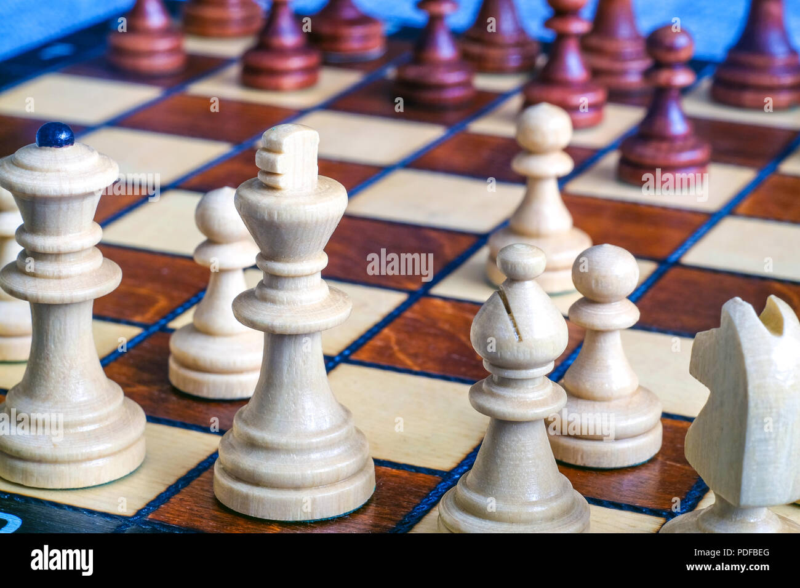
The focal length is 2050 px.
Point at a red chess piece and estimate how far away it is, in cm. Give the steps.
Location: (664, 117)
Edges: (661, 180), (671, 24)
Size in the image = sqrt((671 - 661)^2 + (180 - 24)^2) = 156 px
True size ≈ 3.7 cm
Distance = focal length * true size / size in the image = 2050 * 3.7 / 156 = 48.6 cm
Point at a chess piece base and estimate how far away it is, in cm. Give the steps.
Location: (293, 497)
Edges: (216, 497), (370, 495)
Size in the image = sqrt((370 - 216)^2 + (497 - 495)^2) = 154 px
True size ≈ 2.5 cm
Distance = focal length * true size / size in the image = 2050 * 2.5 / 154 = 33.3 cm
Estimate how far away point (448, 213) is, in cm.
46.9
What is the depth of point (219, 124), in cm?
53.4
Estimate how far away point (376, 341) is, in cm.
39.5
